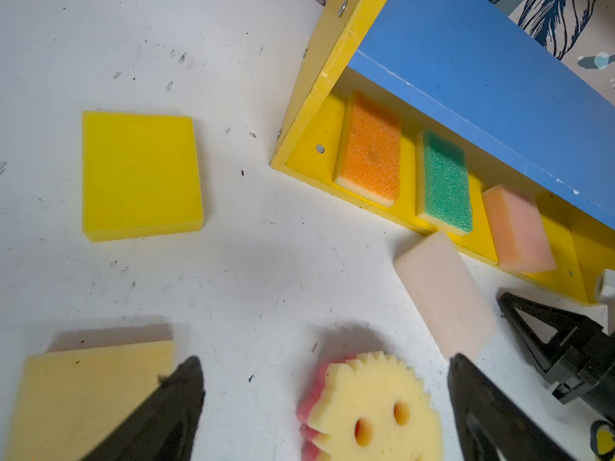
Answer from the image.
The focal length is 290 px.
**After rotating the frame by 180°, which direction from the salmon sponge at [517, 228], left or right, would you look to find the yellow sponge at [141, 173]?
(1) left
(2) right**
(2) right

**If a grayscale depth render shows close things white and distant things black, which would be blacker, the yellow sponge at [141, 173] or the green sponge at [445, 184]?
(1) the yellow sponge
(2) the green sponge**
(2) the green sponge

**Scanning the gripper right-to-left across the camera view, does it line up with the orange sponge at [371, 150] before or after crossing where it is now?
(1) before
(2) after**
(1) before

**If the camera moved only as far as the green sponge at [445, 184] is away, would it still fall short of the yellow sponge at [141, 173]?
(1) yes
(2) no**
(2) no

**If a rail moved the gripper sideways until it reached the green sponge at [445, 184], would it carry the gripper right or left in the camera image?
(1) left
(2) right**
(2) right

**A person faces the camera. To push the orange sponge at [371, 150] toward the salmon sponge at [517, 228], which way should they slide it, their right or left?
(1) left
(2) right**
(1) left

